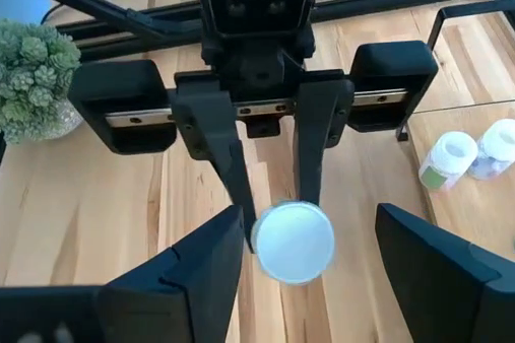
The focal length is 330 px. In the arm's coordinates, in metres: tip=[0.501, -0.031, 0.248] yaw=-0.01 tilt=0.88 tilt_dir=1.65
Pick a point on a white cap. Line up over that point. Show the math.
White cap: at (292, 239)
Where the gripper would land: (317, 227)
Gap right in the picture: about -0.009 m
Gap up in the picture: about -0.004 m
Picture right, in the arm's axes = (cos(yaw), sin(yaw)) = (cos(-0.01), sin(-0.01)) = (1.000, -0.010)
Picture up, in the arm's axes = (-sin(yaw), cos(yaw)) = (0.010, 1.000)
Move = gap right * picture right + gap up * picture up = -0.009 * (1.000, -0.010) + (-0.004) * (0.010, 1.000) = (-0.009, -0.004) m
Target = tip + move = (0.501, -0.031) + (-0.009, -0.004) = (0.492, -0.035) m
Length of the move = sqrt((-0.009)^2 + (-0.004)^2) = 0.010 m
Already lined up (within 0.02 m)? 0.010 < 0.02, so yes
